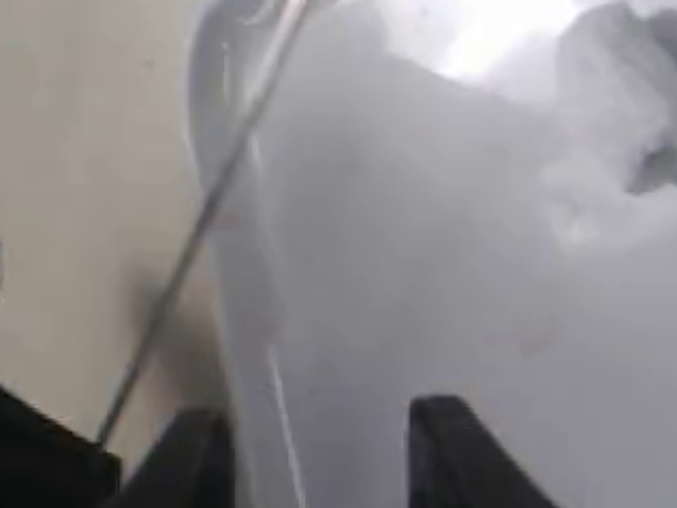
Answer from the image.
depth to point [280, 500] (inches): 10.6
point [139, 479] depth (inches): 3.9
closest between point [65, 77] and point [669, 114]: point [669, 114]
